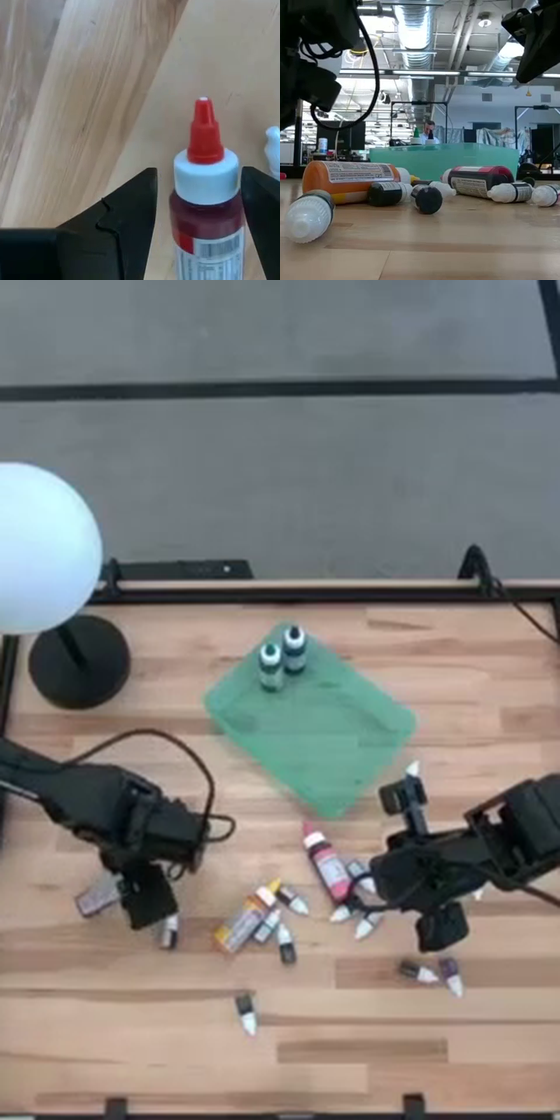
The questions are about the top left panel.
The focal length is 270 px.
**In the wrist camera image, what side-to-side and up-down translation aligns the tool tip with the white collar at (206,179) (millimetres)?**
Correction is 1 millimetre to the right and 5 millimetres up.

